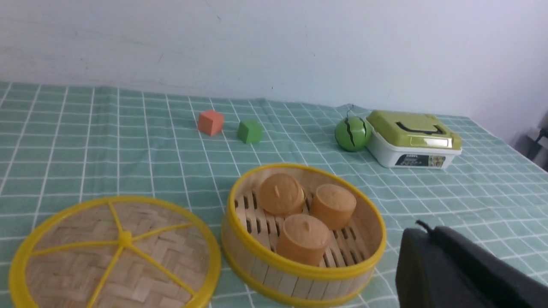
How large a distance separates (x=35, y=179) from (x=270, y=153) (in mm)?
383

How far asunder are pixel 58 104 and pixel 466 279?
768 millimetres

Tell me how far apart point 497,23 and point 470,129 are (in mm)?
290

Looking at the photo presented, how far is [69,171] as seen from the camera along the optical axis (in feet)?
1.85

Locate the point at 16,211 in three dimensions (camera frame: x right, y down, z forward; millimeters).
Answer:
(-323, 65, 482)

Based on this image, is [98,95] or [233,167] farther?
[98,95]

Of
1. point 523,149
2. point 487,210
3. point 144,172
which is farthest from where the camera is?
point 523,149

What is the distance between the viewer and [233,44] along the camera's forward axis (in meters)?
0.84

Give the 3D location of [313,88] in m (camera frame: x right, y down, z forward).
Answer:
(0.094, -0.176, 0.967)

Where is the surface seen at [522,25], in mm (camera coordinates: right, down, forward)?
(665, -361, 1048)

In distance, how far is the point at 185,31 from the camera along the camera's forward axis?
0.79m

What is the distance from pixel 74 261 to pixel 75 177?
0.600 ft

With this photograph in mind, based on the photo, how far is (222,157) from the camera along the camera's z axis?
0.69 meters

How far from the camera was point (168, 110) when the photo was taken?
78.7cm

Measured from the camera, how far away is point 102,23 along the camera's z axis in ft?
2.41

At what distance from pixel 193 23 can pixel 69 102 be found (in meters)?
0.28

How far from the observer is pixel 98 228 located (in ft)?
1.49

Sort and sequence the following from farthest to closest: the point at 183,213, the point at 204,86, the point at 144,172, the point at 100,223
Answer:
the point at 204,86, the point at 144,172, the point at 183,213, the point at 100,223

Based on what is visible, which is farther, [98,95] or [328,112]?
[328,112]

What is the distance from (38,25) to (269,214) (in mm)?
552

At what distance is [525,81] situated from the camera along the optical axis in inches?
46.36

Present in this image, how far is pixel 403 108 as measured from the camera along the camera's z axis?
3.598 feet
